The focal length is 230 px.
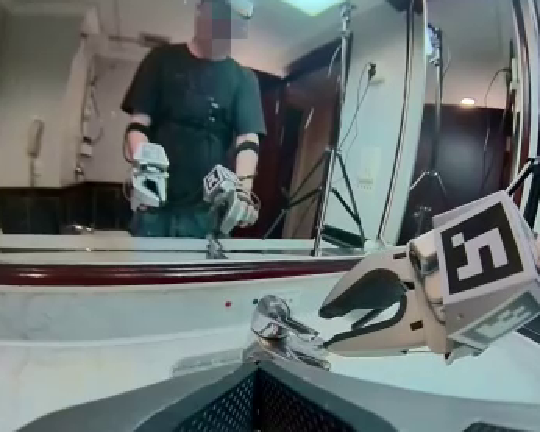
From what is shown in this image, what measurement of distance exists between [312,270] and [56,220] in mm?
1738

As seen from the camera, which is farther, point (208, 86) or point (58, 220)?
point (58, 220)

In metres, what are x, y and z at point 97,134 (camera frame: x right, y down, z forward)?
(-1.423, -0.718, 1.657)

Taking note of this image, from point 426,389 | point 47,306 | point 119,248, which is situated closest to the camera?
point 47,306

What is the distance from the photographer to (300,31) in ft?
5.167

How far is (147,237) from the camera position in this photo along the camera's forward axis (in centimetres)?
82.8

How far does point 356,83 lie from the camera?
3.621ft

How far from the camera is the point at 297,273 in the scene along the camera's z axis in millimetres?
441

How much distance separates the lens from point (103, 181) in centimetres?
175.0

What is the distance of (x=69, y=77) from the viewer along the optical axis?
1.123 metres

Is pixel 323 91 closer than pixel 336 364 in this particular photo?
No

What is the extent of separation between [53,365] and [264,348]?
0.298 m

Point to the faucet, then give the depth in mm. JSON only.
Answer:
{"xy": [284, 331], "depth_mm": 281}

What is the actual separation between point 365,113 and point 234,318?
1.075m

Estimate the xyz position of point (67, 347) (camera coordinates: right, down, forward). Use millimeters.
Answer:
(-300, 188, 244)

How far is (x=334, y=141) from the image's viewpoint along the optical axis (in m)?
0.811

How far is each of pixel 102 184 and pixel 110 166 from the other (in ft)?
0.582

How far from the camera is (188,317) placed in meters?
0.346
